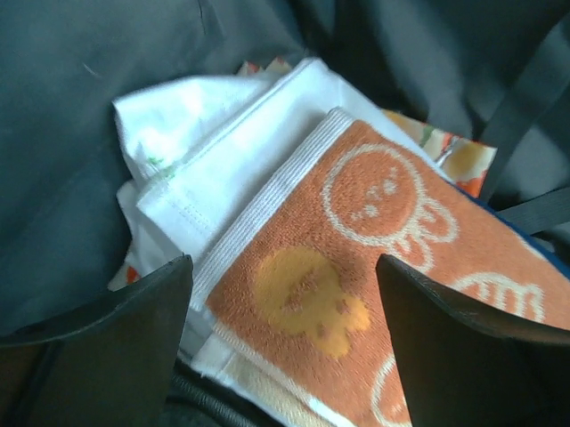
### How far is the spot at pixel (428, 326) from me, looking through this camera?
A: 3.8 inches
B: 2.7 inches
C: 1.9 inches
A

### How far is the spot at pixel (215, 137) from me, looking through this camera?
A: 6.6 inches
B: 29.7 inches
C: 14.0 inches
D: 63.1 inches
A

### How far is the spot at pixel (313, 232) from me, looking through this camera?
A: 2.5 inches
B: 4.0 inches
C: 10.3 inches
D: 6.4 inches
D

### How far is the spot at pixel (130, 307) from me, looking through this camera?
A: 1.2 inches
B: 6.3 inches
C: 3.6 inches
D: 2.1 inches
C

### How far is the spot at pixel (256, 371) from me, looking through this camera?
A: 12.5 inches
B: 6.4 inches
B

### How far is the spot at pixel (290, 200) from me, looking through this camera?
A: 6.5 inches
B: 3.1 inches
A

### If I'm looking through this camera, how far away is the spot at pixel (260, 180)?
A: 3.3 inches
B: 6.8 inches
B

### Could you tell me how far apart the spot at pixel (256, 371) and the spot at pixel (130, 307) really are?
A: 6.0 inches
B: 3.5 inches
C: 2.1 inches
B

